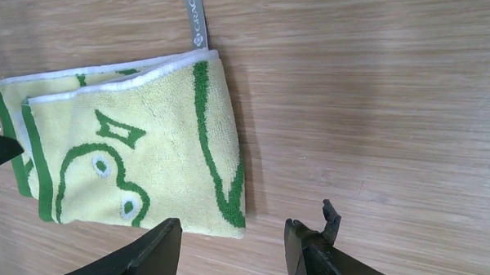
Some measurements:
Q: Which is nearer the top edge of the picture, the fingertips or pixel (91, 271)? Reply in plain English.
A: The fingertips are closer to the top edge than pixel (91, 271).
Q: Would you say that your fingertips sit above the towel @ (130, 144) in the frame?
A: No.
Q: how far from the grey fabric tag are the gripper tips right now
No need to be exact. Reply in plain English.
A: Distance from the fingertips to the grey fabric tag: 128 millimetres.
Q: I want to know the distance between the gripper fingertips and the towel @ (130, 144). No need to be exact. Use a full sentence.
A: Distance from the claw tips to the towel @ (130, 144) is estimated at 130 millimetres.
